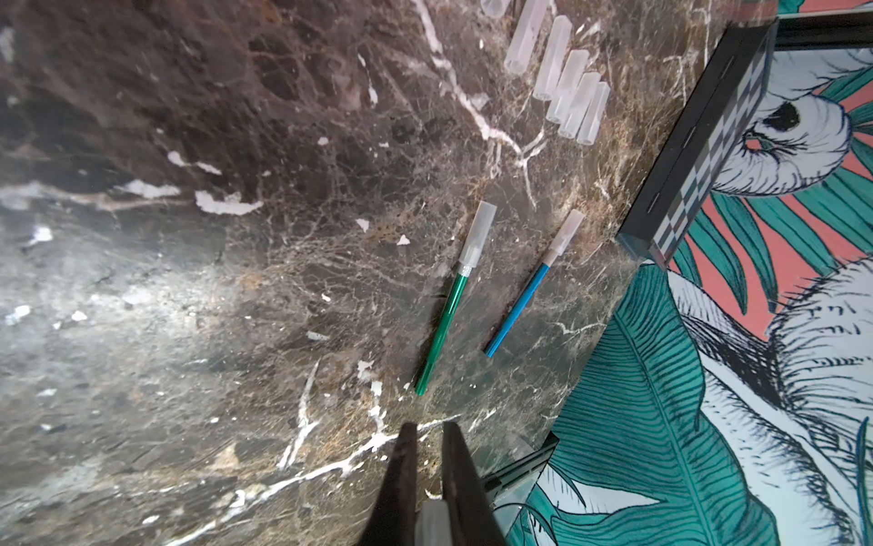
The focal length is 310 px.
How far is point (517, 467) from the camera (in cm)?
49.2
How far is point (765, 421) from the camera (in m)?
0.42
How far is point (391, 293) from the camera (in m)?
0.18
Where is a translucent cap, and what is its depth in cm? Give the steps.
Position in the image: (483, 219)
Opposite edges: (466, 266), (488, 203)
Apparent size = sqrt((488 - 466)**2 + (266 - 203)**2) = 67 px
Real size ~ 4.1 cm
Distance from the camera = focal length * real size / apparent size = 310 * 4.1 / 67 = 19.0 cm
